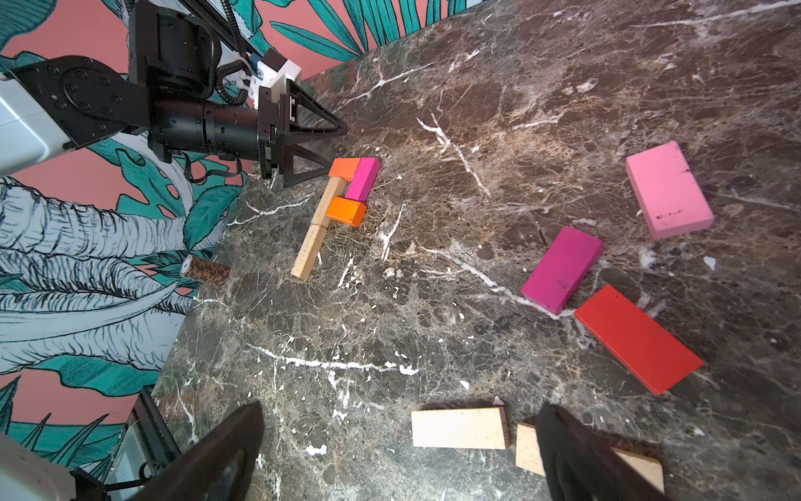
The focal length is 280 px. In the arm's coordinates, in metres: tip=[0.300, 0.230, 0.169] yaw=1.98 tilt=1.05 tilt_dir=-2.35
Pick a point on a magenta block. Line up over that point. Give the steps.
Magenta block: at (368, 168)
Spot straight below the gripper: (511, 416)
Offset right in the image ≈ -0.133 m
Offset up in the image ≈ 0.278 m
Image right, in the arm's axes = (cos(yaw), sin(yaw)) = (cos(1.98), sin(1.98)) = (-0.398, 0.917)
Image up, in the arm's axes = (-sin(yaw), cos(yaw)) = (-0.917, -0.398)
Move = offset right * image right + offset up * image up = -0.133 * (-0.398, 0.917) + 0.278 * (-0.917, -0.398) = (-0.202, -0.233) m
Goal = tip + move = (0.300, 0.230) + (-0.202, -0.233) = (0.098, -0.003) m
Distance to move = sqrt((-0.202)^2 + (-0.233)^2) = 0.308 m
Already lined up (within 0.02 m)? 0.308 >= 0.02, so no
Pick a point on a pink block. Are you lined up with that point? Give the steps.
Pink block: at (674, 206)
Spot straight below the gripper: (511, 416)
Offset right in the image ≈ 0.130 m
Offset up in the image ≈ 0.118 m
Image right, in the arm's axes = (cos(yaw), sin(yaw)) = (cos(1.98), sin(1.98)) = (-0.398, 0.917)
Image up, in the arm's axes = (-sin(yaw), cos(yaw)) = (-0.917, -0.398)
Move = offset right * image right + offset up * image up = 0.130 * (-0.398, 0.917) + 0.118 * (-0.917, -0.398) = (-0.160, 0.072) m
Goal = tip + move = (0.300, 0.230) + (-0.160, 0.072) = (0.140, 0.302) m
Distance to move = sqrt((-0.160)^2 + 0.072^2) = 0.175 m
Lined up (within 0.02 m)? 0.175 >= 0.02, so no
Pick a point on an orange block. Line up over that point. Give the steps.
Orange block: at (346, 211)
Spot straight below the gripper: (511, 416)
Offset right in the image ≈ -0.170 m
Offset up in the image ≈ 0.226 m
Image right, in the arm's axes = (cos(yaw), sin(yaw)) = (cos(1.98), sin(1.98)) = (-0.398, 0.917)
Image up, in the arm's axes = (-sin(yaw), cos(yaw)) = (-0.917, -0.398)
Move = offset right * image right + offset up * image up = -0.170 * (-0.398, 0.917) + 0.226 * (-0.917, -0.398) = (-0.140, -0.246) m
Goal = tip + move = (0.300, 0.230) + (-0.140, -0.246) = (0.160, -0.016) m
Distance to move = sqrt((-0.140)^2 + (-0.246)^2) = 0.283 m
Already lined up (within 0.02 m)? 0.283 >= 0.02, so no
